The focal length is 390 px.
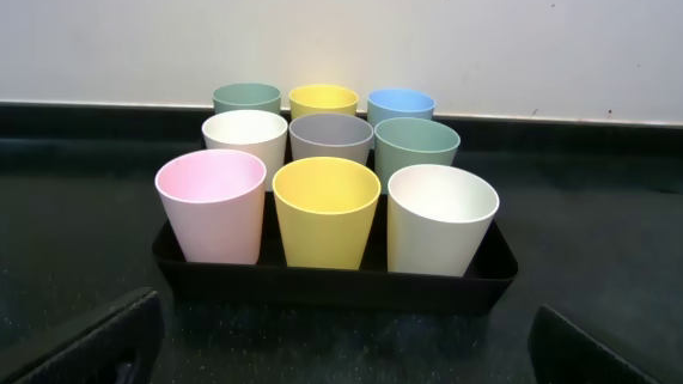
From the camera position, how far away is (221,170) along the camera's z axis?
30.0 centimetres

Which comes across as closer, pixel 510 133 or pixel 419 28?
pixel 419 28

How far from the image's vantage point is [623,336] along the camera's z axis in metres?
0.284

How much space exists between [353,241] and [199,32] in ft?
1.051

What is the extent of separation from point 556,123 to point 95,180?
0.564 metres

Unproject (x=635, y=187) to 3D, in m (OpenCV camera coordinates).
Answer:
(0.356, -0.006, 0.480)

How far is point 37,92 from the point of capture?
45.5 cm

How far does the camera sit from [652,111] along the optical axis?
52.9 centimetres

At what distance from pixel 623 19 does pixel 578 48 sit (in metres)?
0.053

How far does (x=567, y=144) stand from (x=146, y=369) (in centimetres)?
57.0

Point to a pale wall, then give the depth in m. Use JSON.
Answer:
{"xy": [526, 32], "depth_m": 0.460}

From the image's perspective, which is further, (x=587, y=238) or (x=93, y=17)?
(x=93, y=17)

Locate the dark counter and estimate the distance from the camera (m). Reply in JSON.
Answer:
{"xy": [49, 224], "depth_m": 0.347}

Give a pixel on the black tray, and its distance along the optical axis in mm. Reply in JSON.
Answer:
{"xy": [335, 287], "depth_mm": 275}

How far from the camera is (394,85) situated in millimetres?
481

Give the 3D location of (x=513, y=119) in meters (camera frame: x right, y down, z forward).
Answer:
(0.221, -0.094, 0.509)

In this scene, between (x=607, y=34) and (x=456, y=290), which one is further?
(x=607, y=34)

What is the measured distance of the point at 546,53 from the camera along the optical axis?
0.475 meters

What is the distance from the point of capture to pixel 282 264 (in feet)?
1.053

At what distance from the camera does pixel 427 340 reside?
0.270 meters
